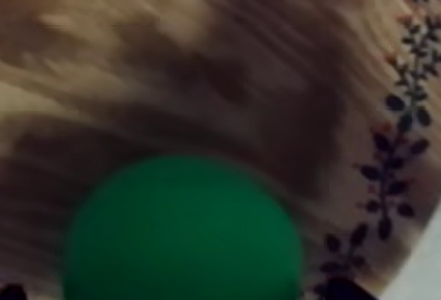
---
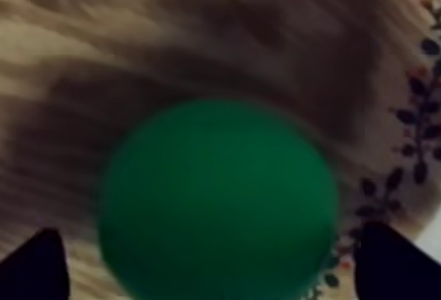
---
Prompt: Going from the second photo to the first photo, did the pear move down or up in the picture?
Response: down

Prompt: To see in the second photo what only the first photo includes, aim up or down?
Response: up

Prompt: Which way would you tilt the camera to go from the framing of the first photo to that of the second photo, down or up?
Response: down

